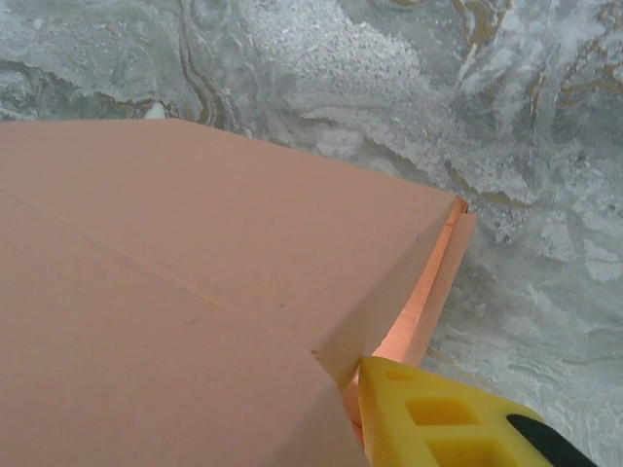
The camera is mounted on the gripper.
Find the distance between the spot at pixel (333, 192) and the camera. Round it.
11 cm
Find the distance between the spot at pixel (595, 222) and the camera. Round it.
15 cm
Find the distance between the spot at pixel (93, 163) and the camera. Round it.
11 cm
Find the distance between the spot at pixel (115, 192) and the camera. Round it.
9 cm
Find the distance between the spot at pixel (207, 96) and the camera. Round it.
24 cm
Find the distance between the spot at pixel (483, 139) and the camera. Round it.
17 cm
